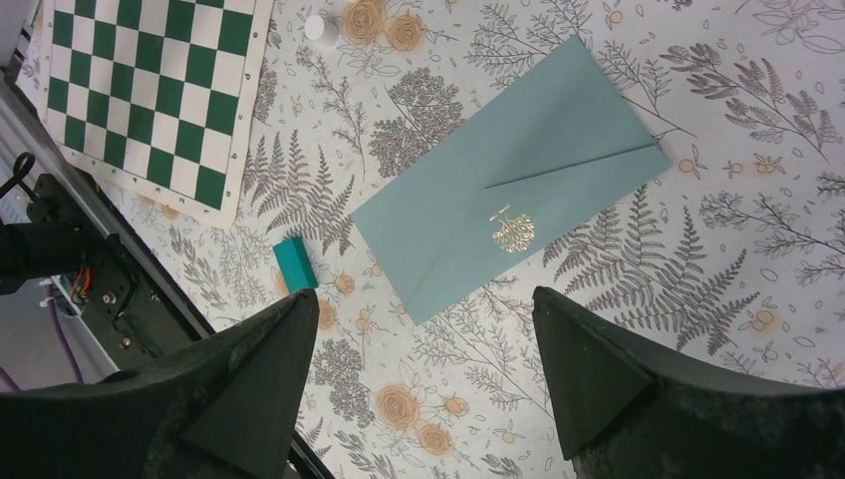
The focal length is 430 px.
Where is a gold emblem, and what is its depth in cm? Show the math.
Pixel: (511, 231)
Endpoints: (496, 214), (528, 246)
Apparent span = √((528 − 496)² + (246 − 214)²) = 45 px
True span ≈ 3.4 cm
Depth = focal length × true span / apparent span = 430 × 3.4 / 45 = 32.5 cm
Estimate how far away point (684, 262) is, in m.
0.281
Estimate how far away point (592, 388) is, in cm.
9.5
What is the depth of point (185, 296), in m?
0.469
